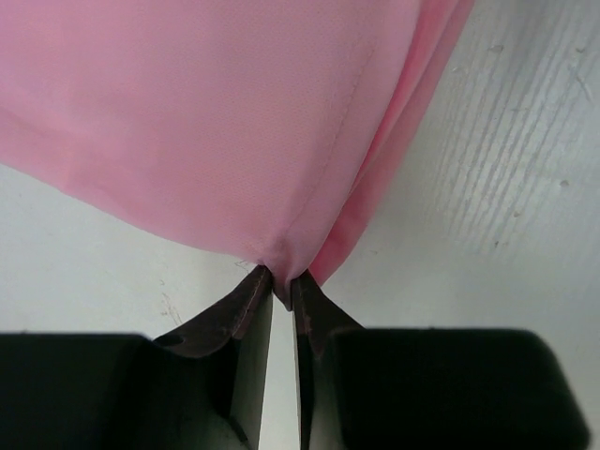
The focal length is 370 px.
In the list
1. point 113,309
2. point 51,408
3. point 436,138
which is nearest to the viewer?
point 51,408

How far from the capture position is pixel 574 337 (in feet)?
0.566

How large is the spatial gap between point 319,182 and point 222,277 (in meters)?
0.089

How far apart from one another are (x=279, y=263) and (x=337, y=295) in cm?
6.2

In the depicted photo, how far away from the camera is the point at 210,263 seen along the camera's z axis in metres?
0.211

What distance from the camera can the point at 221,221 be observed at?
0.620 ft

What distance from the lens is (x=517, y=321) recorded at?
0.177 meters

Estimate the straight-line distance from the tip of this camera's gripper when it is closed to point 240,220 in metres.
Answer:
0.048

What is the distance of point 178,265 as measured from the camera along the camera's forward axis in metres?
0.218

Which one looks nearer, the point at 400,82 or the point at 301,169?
the point at 400,82

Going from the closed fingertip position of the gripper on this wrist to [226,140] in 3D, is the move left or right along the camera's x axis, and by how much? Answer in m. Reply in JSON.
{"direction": "left", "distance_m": 0.027}

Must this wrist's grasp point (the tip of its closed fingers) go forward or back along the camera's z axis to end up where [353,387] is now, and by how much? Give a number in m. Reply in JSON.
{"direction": "back", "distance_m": 0.117}

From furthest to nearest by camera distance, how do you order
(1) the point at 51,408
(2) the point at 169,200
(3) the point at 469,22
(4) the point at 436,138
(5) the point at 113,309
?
(5) the point at 113,309
(2) the point at 169,200
(4) the point at 436,138
(3) the point at 469,22
(1) the point at 51,408

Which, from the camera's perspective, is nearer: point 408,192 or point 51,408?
point 51,408

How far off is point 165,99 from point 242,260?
90 millimetres

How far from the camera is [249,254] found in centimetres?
19.3

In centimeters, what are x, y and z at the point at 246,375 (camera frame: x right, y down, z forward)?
(-1.1, 3.1, 7.8)

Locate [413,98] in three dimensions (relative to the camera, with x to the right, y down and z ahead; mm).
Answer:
(47, -52, 144)

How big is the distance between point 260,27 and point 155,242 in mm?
131

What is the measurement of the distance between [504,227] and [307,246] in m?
0.087

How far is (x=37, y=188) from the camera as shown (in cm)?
22.2

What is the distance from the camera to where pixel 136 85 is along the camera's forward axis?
0.172 metres

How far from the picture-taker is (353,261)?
18.6cm

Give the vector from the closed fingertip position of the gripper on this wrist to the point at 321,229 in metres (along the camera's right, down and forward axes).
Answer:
(0.016, -0.018, 0.009)

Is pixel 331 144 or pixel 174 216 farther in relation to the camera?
pixel 174 216

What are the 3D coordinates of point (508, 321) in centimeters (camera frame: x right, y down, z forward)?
(10.4, 4.4, 17.8)

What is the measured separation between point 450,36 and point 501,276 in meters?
0.107
